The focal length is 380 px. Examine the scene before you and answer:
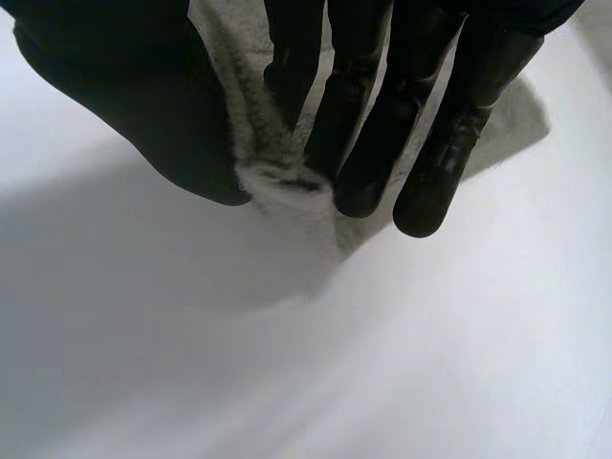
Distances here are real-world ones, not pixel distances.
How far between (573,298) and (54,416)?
1.071 ft

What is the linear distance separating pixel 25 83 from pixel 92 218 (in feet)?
0.18

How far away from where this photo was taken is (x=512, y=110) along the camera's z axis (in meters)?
0.32

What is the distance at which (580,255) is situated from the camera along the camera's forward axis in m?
0.31

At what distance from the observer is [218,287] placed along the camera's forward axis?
151mm

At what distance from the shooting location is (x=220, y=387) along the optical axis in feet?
0.46

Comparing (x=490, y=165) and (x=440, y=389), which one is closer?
(x=440, y=389)

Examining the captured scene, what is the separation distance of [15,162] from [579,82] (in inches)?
21.64

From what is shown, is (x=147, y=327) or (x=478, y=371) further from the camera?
(x=478, y=371)

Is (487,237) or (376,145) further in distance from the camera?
(487,237)

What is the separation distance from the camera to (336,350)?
16.8 centimetres

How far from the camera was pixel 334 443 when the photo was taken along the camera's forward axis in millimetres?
154

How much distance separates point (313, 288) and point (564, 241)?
0.790 ft

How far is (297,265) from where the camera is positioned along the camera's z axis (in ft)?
0.56

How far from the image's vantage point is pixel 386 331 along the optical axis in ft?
0.61

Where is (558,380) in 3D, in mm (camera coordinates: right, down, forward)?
(168, 101, 245)

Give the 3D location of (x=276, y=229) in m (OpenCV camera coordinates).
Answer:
(-0.012, 0.001, 0.172)
